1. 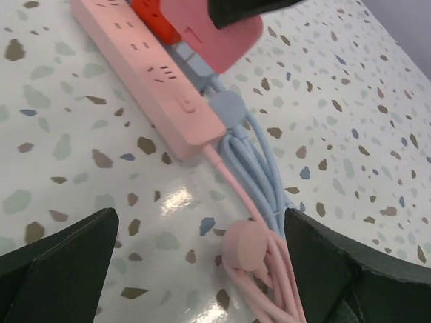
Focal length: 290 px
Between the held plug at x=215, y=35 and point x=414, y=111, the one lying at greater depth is point x=414, y=111.
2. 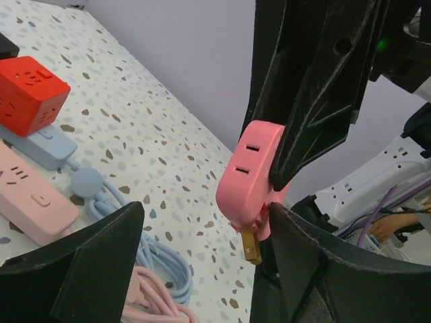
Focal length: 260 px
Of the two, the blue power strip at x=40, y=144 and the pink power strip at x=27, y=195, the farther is the blue power strip.
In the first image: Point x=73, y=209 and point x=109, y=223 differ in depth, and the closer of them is point x=109, y=223.
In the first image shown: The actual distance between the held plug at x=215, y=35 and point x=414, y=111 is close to 17.4 inches.
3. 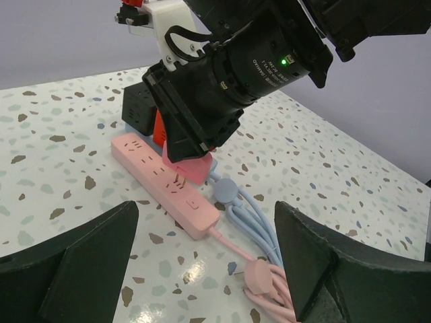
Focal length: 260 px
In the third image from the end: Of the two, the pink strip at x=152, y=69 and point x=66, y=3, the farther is point x=66, y=3.
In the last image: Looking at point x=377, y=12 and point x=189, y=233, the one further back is point x=189, y=233.
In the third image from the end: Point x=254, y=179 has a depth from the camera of 10.8 inches.
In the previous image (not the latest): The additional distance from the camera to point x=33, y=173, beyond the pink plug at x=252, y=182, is 6.2 inches.
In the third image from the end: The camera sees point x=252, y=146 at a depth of 11.0 inches.
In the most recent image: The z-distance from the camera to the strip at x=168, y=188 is 14.1 inches.
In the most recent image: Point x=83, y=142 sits 16.2 inches from the camera.
